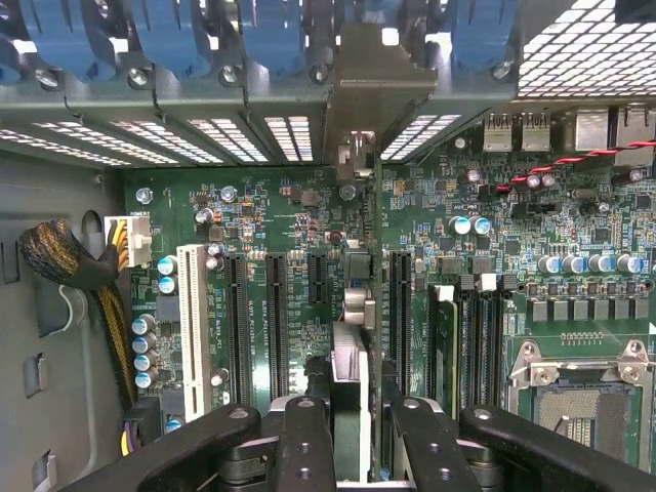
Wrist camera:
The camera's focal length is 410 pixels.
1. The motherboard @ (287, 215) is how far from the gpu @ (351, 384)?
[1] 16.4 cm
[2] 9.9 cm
2
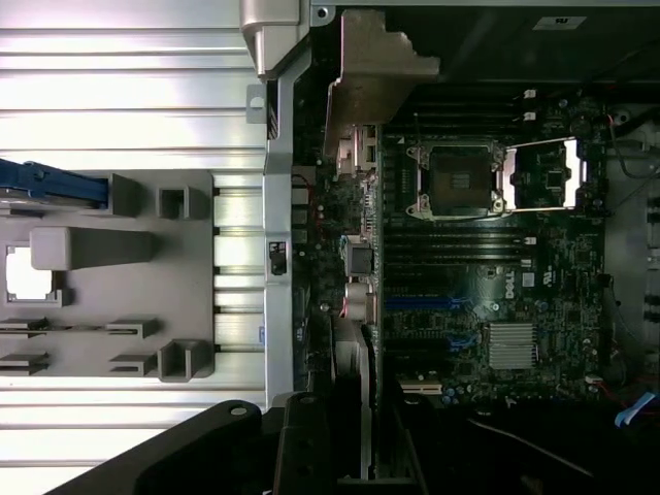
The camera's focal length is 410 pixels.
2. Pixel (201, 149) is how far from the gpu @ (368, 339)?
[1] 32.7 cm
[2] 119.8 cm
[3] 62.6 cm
1
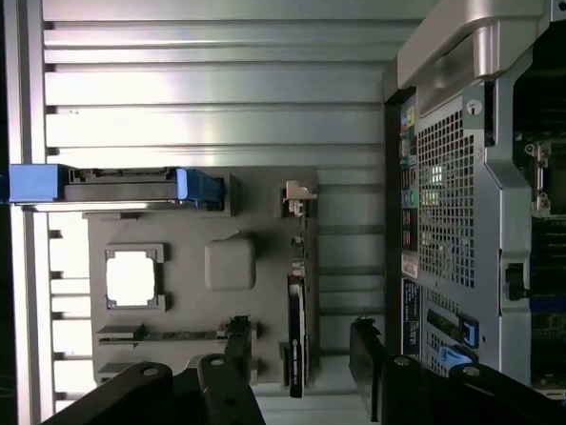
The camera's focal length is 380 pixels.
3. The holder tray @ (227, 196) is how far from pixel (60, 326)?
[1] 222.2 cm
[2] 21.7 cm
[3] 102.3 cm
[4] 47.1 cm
2
